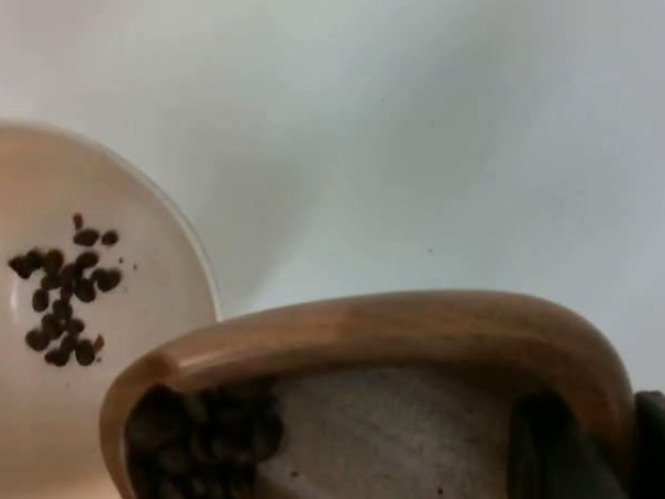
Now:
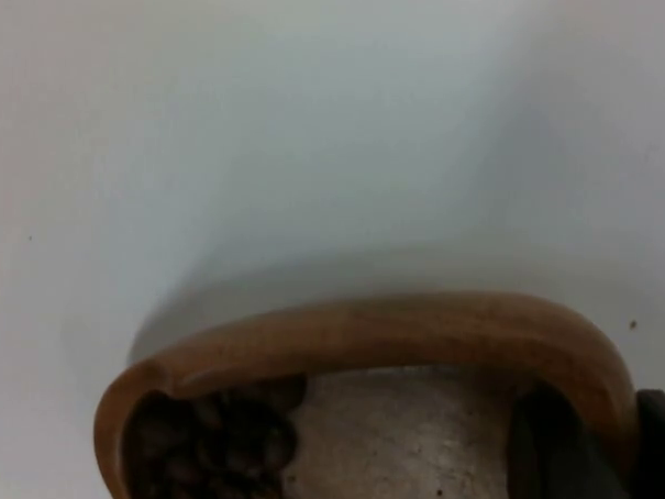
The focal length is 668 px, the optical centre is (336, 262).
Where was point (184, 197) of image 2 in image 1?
[294, 169]
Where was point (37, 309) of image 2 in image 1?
[228, 196]
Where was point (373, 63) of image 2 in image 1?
[372, 140]
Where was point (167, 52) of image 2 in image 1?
[302, 118]
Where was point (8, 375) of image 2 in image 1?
[209, 218]
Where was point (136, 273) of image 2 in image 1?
[269, 192]
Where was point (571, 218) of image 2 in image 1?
[425, 209]
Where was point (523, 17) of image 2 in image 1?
[424, 139]
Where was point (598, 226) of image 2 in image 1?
[434, 215]
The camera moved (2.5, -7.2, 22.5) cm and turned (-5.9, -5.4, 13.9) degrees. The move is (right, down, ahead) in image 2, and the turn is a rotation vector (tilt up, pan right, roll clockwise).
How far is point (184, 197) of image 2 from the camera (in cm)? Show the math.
Same point in image 1: (294, 169)
Lens distortion: small
Without the rotation = (294, 169) rotated by (5.9, 5.4, -13.9) degrees = (326, 104)
Disparity in x = 326 - 184 = 142 px
Pixels from centre = 326 - 336 = -10 px
Depth = (focal length * move right - pixels from centre * move ahead) / disparity = (668 * 2.5 - (-10) * 22.5) / 142 = (1670 - (-225)) / 142 = 1895 / 142 = 13.3 cm
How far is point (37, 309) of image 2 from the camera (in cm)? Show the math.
Same point in image 1: (228, 196)
Lens distortion: small
Without the rotation = (228, 196) rotated by (5.9, 5.4, -13.9) degrees = (269, 148)
Disparity in x = 269 - 37 = 232 px
Pixels from centre = 269 - 336 = -67 px
Depth = (focal length * move right - pixels from centre * move ahead) / disparity = (668 * 2.5 - (-67) * 22.5) / 232 = (1670 - (-1507.5)) / 232 = 3177.5 / 232 = 13.7 cm
